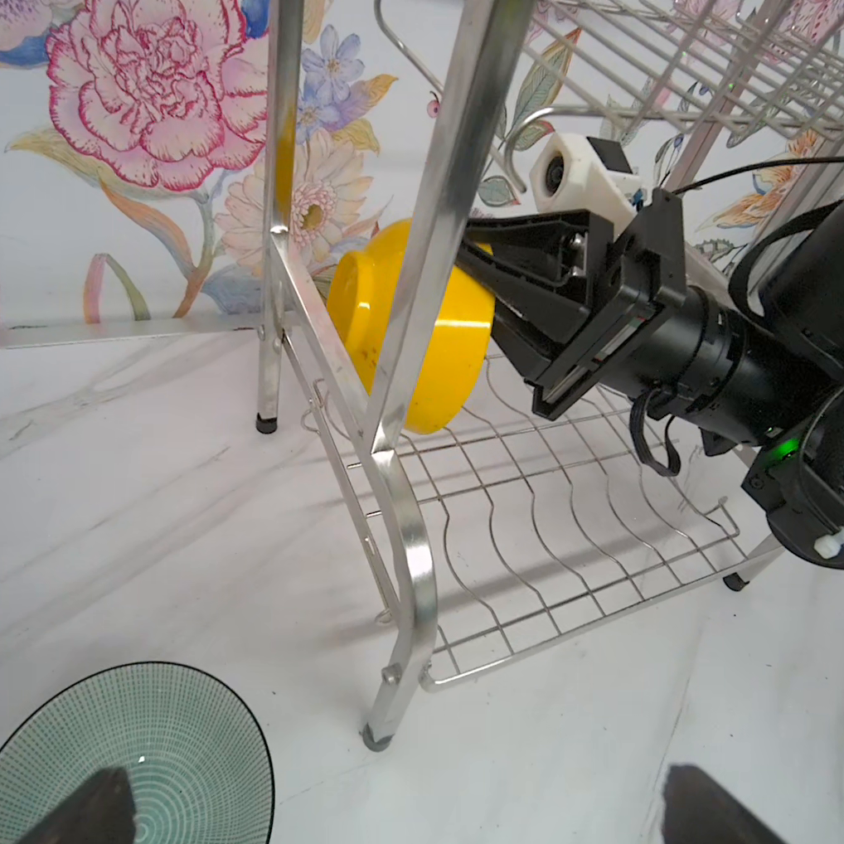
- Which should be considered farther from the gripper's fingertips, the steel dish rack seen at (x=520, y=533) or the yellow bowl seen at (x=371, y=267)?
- The steel dish rack
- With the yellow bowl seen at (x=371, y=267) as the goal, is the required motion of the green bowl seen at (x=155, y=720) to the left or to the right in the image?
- Right
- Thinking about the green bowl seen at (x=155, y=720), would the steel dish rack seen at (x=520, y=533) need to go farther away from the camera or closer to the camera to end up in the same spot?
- Closer
